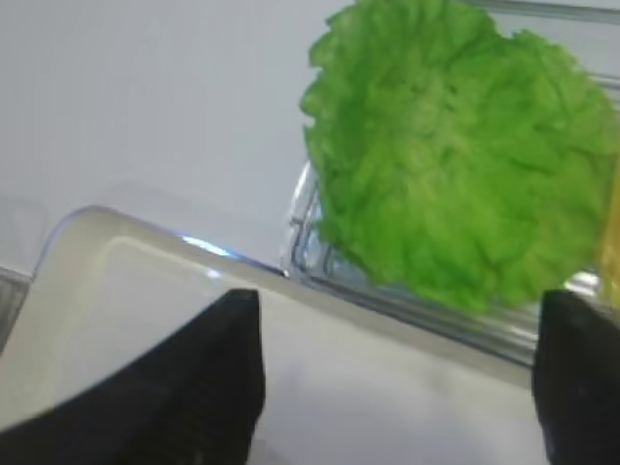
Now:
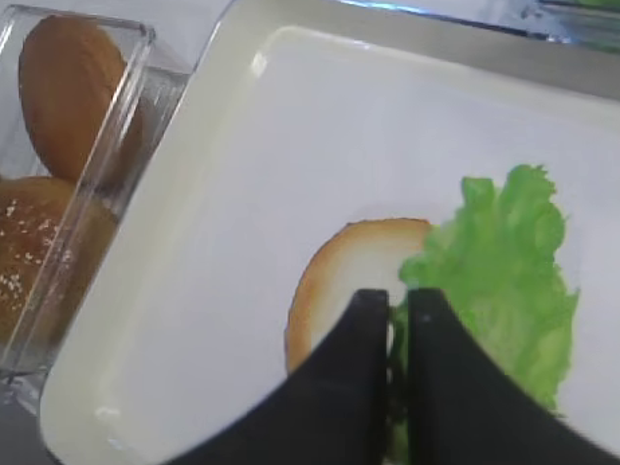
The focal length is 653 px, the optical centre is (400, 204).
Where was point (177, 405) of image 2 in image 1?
out of view
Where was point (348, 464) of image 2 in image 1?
on the gripper
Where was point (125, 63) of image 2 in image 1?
out of view
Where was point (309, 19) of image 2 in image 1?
[140, 235]
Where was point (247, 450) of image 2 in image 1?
on the gripper
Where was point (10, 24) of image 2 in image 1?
out of view
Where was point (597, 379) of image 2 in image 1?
out of view
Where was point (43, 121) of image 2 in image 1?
out of view
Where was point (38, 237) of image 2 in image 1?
out of view
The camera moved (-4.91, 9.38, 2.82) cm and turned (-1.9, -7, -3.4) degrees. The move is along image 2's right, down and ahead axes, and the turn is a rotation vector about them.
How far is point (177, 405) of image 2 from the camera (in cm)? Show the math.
Same point in image 1: out of view, so can't triangulate
Depth ≈ 31.6 cm
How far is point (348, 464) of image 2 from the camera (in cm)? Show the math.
Same point in image 1: it moves with the camera, so can't triangulate
Depth ≈ 6.2 cm
